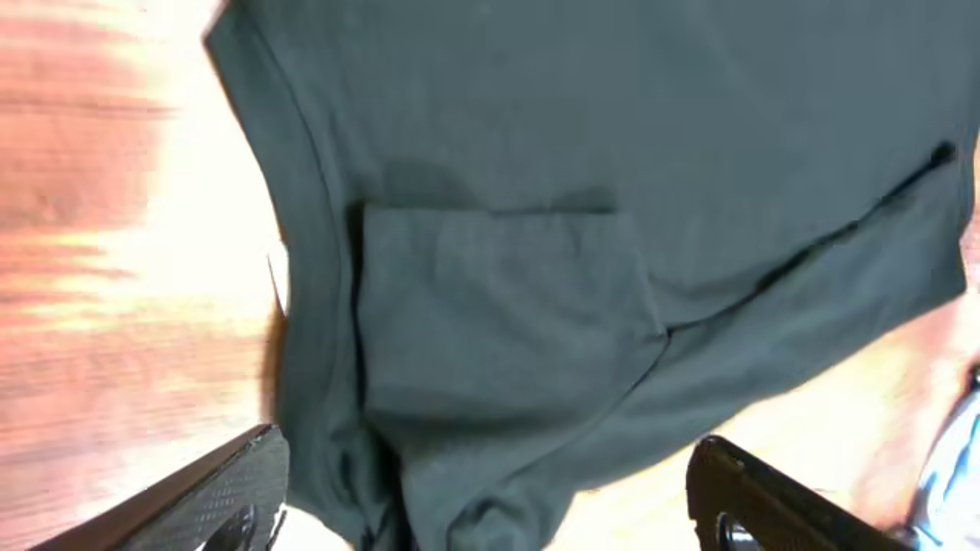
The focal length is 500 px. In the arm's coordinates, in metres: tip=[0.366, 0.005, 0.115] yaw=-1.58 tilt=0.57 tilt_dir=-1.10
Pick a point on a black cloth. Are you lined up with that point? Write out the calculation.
Black cloth: at (620, 208)
Spot straight below the gripper: (337, 302)
Error right in the picture ≈ 0.152 m
Error up in the picture ≈ 0.034 m
Picture right, in the arm's axes = (cos(yaw), sin(yaw)) = (cos(-1.58), sin(-1.58)) = (-0.009, -1.000)
Picture up, in the arm's axes = (-sin(yaw), cos(yaw)) = (1.000, -0.009)
Move = error right × picture right + error up × picture up = 0.152 × (-0.009, -1.000) + 0.034 × (1.000, -0.009) = (0.033, -0.152) m
New position = tip + move = (0.366, 0.005) + (0.033, -0.152) = (0.399, -0.147) m
Length of the move = √(0.033² + (-0.152)²) = 0.156 m
Lined up (within 0.02 m)? 0.156 ≥ 0.02, so no
